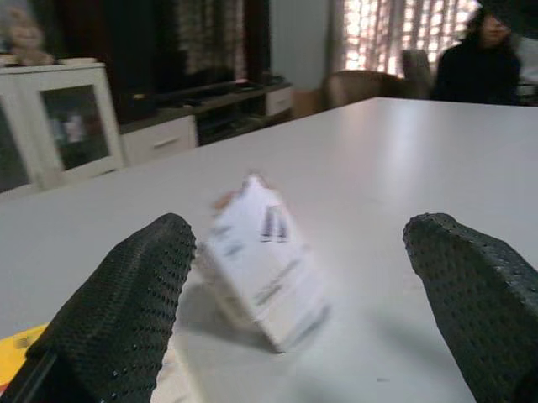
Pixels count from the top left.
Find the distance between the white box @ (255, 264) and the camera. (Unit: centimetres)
Approximately 24.7 cm.

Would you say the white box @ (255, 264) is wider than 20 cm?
nope

